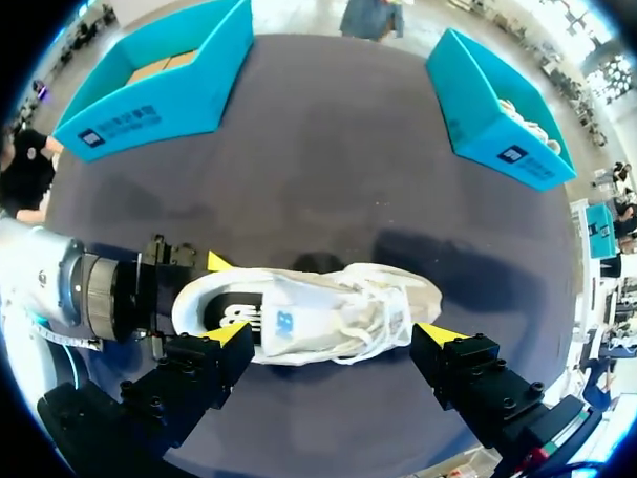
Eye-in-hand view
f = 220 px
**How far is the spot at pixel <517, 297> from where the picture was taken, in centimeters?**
~29.8cm

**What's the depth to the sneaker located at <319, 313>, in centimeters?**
~17.4cm

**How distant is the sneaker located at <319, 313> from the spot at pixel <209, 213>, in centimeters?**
~20.0cm

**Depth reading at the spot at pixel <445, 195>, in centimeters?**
~31.0cm

